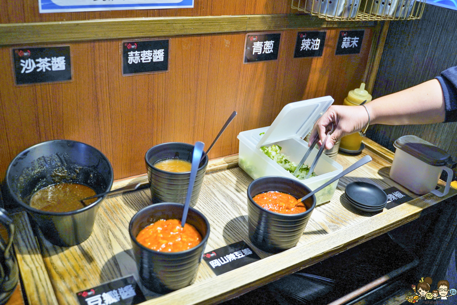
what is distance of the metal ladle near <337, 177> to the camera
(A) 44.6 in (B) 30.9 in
A
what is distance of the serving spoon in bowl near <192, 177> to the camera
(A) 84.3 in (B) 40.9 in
B
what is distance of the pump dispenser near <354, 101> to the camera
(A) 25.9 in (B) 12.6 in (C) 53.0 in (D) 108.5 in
C
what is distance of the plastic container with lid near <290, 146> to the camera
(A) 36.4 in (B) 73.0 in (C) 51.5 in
C
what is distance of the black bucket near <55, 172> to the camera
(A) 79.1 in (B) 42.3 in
B
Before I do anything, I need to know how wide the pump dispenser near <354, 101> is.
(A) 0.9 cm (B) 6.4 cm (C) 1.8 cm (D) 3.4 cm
B
